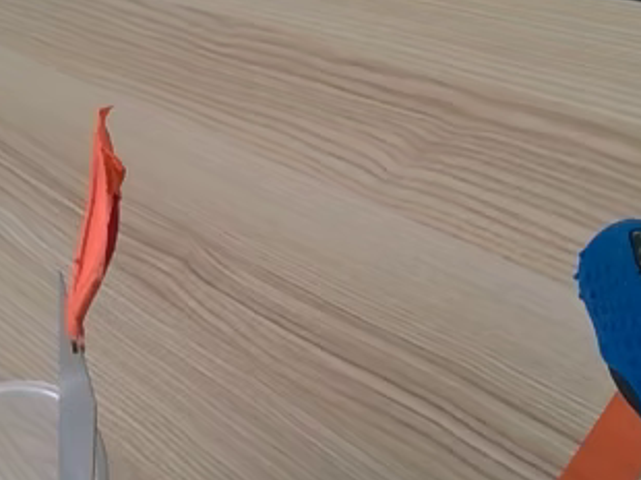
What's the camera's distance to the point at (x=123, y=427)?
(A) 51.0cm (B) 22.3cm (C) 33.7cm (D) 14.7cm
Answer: (C) 33.7cm
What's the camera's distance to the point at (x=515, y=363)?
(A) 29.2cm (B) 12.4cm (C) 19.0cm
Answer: (A) 29.2cm
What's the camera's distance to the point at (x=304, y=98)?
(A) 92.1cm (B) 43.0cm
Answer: (B) 43.0cm
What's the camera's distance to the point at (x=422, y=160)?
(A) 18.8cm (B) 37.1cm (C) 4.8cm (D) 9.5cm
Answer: (B) 37.1cm
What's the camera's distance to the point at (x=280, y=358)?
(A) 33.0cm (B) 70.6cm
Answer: (A) 33.0cm
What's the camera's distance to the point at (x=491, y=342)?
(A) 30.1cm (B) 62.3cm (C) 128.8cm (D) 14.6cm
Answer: (A) 30.1cm
